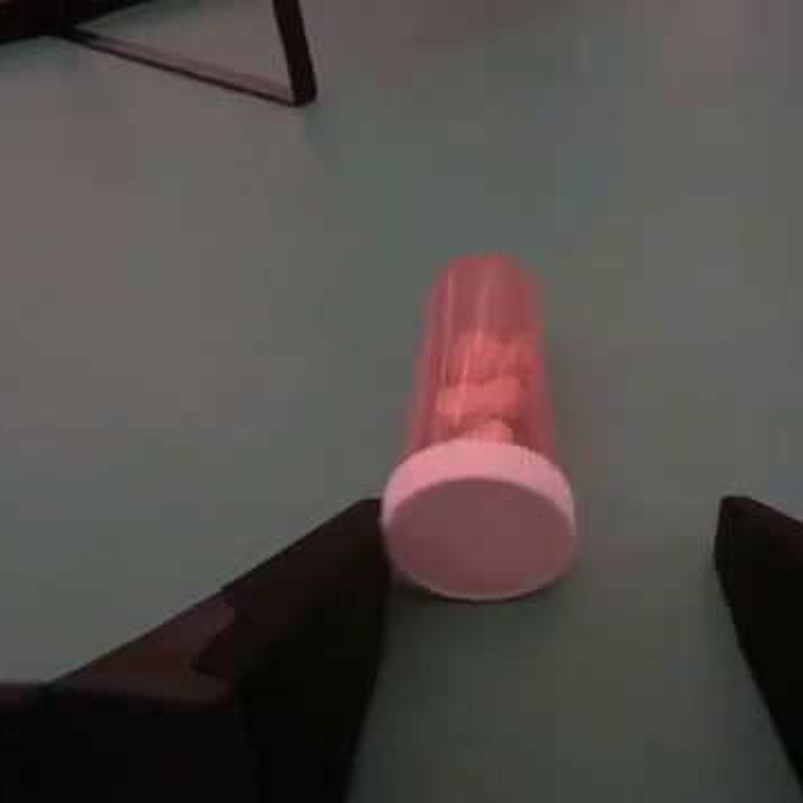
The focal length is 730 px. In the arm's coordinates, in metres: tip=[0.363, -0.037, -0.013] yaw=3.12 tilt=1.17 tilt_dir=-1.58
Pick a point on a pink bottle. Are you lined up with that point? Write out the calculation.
Pink bottle: pixel (482, 436)
Going straight down, the gripper lands at: (557, 534)
Gap right in the picture ≈ -0.010 m
Gap up in the picture ≈ 0.003 m
Picture right, in the arm's axes = (cos(yaw), sin(yaw)) = (cos(3.12), sin(3.12)) = (-1.000, 0.022)
Picture up, in the arm's axes = (-sin(yaw), cos(yaw)) = (-0.022, -1.000)
Move = gap right · picture right + gap up · picture up = -0.010 · (-1.000, 0.022) + 0.003 · (-0.022, -1.000) = (0.010, -0.003) m
Goal = tip + move = (0.363, -0.037) + (0.010, -0.003) = (0.373, -0.040) m
Distance to move = √(0.010² + (-0.003)²) = 0.010 m
Lined up (within 0.02 m)? 0.010 < 0.02, so yes
